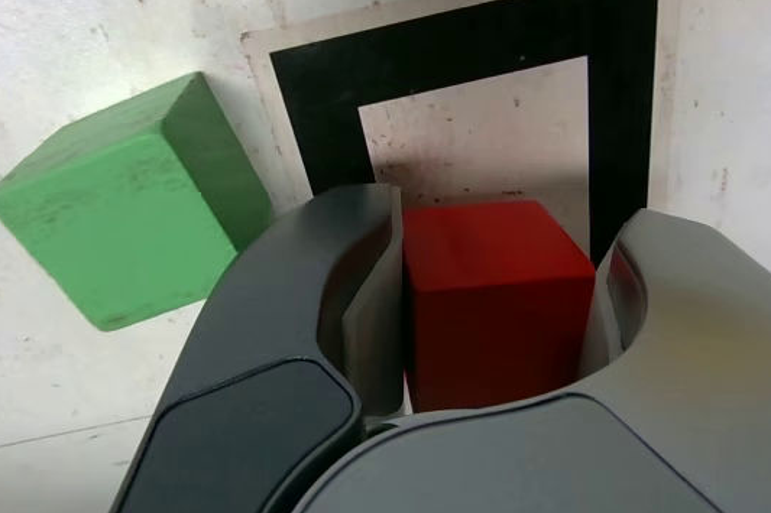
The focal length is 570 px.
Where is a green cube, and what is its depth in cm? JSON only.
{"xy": [126, 211], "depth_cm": 11.6}
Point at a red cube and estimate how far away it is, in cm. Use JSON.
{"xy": [492, 294], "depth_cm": 11.3}
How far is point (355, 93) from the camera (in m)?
0.146
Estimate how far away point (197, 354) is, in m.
0.080
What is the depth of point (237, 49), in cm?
13.7
